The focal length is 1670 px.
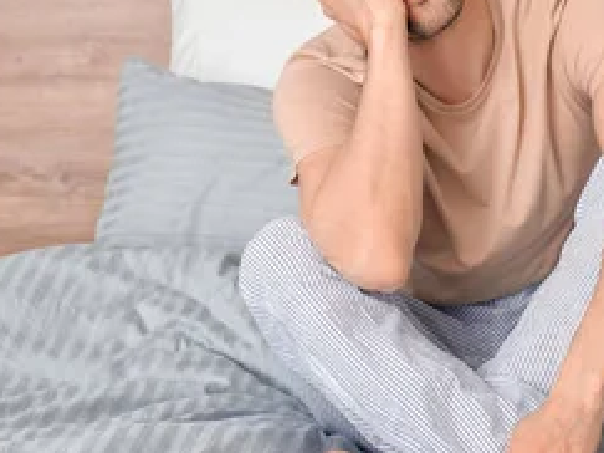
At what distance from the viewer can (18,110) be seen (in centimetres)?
293

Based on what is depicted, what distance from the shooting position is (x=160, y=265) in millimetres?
2234

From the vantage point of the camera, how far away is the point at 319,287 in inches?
68.8

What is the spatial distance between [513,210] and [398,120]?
0.18 meters

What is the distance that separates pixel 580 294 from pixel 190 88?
1015 millimetres

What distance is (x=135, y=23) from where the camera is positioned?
9.49 ft

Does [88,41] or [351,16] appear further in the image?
[88,41]

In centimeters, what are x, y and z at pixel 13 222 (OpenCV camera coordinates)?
(-50, -1, 296)

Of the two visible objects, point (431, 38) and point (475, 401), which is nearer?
point (475, 401)

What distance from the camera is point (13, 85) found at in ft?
9.61

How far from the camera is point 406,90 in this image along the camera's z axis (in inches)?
71.8

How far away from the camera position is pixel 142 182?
253 cm

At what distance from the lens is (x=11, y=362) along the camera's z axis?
6.68ft

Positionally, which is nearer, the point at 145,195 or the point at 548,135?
the point at 548,135

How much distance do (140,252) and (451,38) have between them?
0.58 meters

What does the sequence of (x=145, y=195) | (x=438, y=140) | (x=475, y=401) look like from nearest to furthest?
(x=475, y=401)
(x=438, y=140)
(x=145, y=195)

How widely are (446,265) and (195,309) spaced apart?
1.16ft

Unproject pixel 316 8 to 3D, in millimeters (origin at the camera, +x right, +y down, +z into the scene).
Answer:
(24, -346, 2654)

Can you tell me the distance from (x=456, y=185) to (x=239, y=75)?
0.78 metres

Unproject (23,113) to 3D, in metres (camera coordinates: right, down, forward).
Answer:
(-0.48, -0.20, 2.93)

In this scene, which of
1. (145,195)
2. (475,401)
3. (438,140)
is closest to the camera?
(475,401)

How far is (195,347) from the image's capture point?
6.62 feet

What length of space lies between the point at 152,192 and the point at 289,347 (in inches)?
30.1
